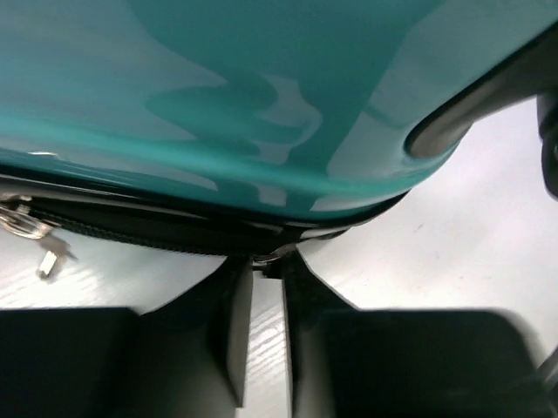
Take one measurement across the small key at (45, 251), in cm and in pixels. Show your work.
Real size ~ 1.9 cm
Edges: (38, 242), (60, 268)
Apparent size = sqrt((60 - 38)**2 + (268 - 242)**2) = 34 px
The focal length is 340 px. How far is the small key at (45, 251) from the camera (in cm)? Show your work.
Distance from the camera = focal length * real size / apparent size = 340 * 1.9 / 34 = 19.0 cm
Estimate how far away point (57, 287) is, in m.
0.188
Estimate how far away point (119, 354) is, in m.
0.033
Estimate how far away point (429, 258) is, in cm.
29.3
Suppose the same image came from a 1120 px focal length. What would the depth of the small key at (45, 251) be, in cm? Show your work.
Distance from the camera = focal length * real size / apparent size = 1120 * 1.9 / 34 = 62.6 cm
